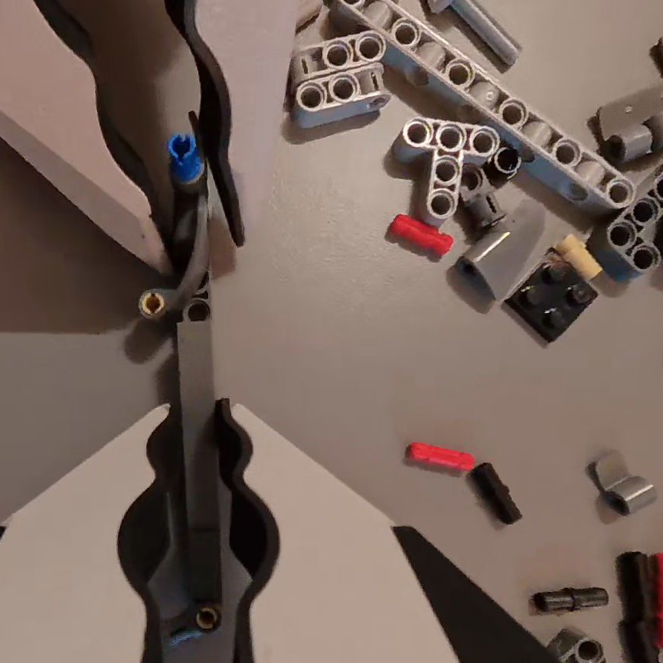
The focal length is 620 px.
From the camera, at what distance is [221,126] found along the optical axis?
124 millimetres

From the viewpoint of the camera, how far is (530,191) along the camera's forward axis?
0.598ft

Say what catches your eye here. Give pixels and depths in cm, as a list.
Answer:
- blue pin (184, 148): 12.7 cm
- grey table (341, 367): 16.2 cm
- long dark grey beam (195, 452): 14.1 cm
- tan pin (151, 300): 14.3 cm

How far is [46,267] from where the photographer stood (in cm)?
15.0

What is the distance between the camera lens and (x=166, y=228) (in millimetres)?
158

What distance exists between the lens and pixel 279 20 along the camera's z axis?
12.0 centimetres

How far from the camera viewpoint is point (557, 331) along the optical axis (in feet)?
0.568

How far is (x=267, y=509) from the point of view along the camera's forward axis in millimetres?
94

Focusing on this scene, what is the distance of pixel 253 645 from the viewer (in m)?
0.068
